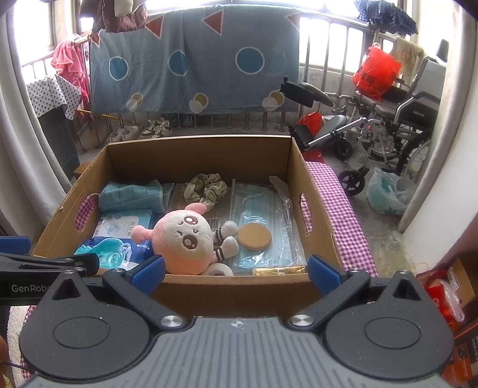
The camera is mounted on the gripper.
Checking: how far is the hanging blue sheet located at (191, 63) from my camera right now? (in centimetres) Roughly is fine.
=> About 137 centimetres from the camera.
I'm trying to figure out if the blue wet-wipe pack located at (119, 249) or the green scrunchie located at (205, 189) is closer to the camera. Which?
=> The blue wet-wipe pack sits closer.
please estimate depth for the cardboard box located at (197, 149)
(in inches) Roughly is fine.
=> It's roughly 15 inches from the lens.
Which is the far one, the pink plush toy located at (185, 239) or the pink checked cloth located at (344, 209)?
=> The pink checked cloth is more distant.
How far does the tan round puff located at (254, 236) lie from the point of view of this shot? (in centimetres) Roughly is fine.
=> 34 centimetres, roughly.
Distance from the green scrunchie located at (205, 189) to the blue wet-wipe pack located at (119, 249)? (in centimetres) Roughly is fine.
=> Roughly 17 centimetres in a straight line.
